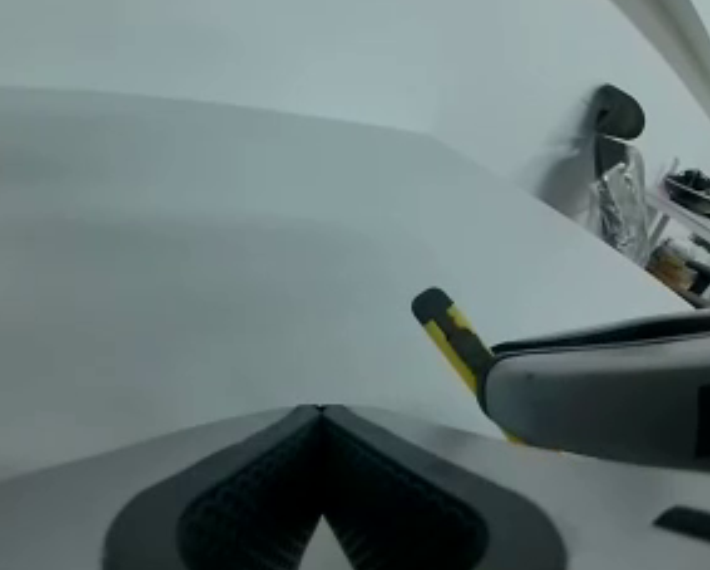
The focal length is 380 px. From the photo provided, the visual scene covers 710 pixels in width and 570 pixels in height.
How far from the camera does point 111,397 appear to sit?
0.157 metres

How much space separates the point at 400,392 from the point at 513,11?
96.6cm

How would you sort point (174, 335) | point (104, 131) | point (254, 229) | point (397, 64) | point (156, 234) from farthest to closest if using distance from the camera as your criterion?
point (397, 64) → point (104, 131) → point (254, 229) → point (156, 234) → point (174, 335)

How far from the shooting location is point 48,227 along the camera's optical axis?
22.3 cm

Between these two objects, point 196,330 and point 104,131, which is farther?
point 104,131

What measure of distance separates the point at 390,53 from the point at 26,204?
702mm

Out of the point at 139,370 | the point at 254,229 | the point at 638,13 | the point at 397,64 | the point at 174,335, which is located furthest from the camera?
the point at 638,13

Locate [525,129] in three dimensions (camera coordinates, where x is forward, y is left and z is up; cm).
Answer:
(102.7, -51.8, 44.8)

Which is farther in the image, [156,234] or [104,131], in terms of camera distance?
[104,131]

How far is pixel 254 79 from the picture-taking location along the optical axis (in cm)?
59.6

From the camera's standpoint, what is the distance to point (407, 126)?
823 millimetres

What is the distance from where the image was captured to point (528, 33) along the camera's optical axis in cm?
81.3

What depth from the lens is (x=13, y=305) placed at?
168 mm

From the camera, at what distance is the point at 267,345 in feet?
0.710

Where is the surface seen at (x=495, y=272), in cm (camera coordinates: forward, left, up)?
(37.0, -14.0, 1.0)

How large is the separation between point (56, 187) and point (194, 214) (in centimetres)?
12.8

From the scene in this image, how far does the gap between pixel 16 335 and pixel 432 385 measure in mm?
236

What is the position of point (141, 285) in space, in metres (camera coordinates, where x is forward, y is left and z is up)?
(0.217, 0.133, -0.003)

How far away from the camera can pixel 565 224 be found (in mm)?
573

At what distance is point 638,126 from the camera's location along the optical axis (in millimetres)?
1174

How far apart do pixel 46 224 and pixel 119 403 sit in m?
0.167

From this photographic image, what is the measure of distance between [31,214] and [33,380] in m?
0.157

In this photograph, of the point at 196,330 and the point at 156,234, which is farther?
the point at 156,234
